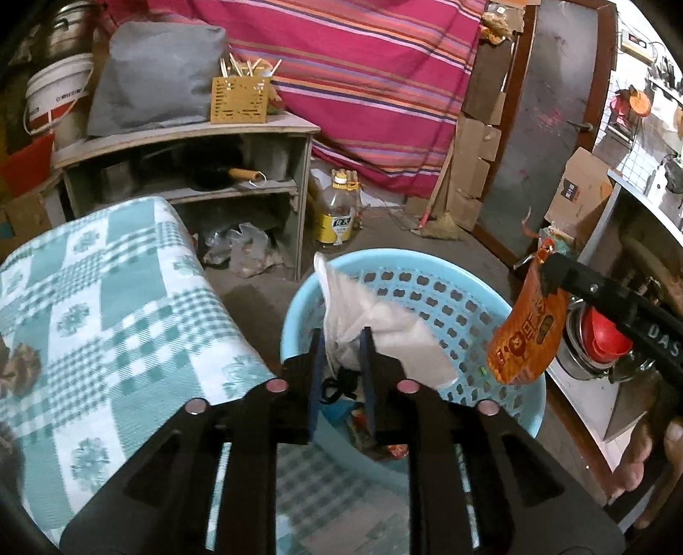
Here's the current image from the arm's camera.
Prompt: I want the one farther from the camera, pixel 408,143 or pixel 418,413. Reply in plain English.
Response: Pixel 408,143 sits farther back.

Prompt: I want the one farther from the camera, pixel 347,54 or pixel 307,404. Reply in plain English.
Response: Pixel 347,54 sits farther back.

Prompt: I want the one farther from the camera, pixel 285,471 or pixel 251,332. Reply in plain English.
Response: Pixel 251,332 sits farther back.

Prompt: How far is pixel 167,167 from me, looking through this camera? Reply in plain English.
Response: 73.5 cm.

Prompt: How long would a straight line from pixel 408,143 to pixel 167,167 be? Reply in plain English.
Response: ~109.4 cm

